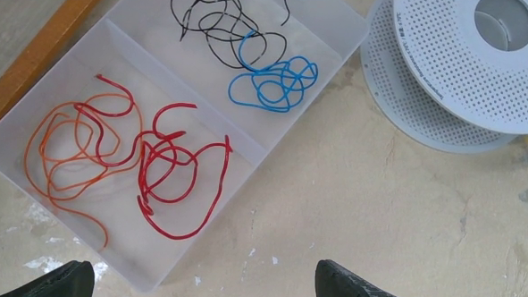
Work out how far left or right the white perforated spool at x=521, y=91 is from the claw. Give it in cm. 25.5 centimetres to the right.
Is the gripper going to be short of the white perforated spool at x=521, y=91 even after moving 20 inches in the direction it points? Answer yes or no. no
